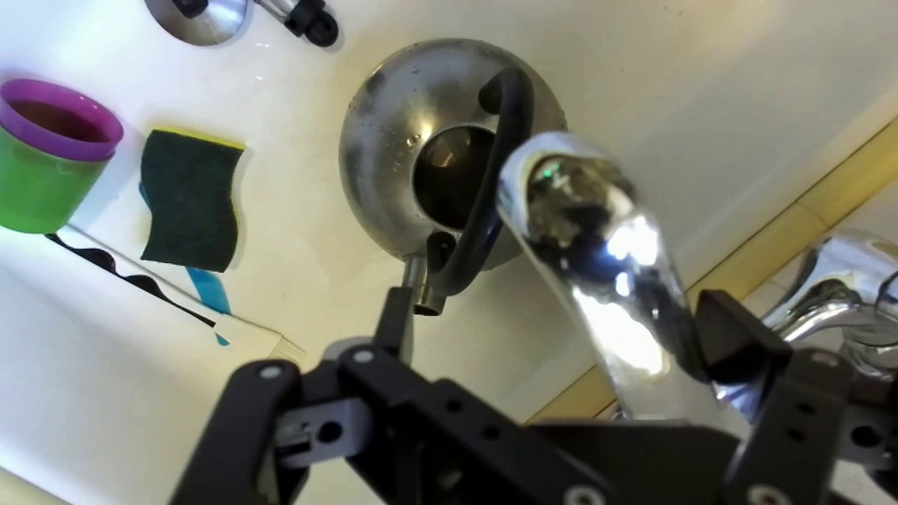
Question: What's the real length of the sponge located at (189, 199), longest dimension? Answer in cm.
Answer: 11.5 centimeters

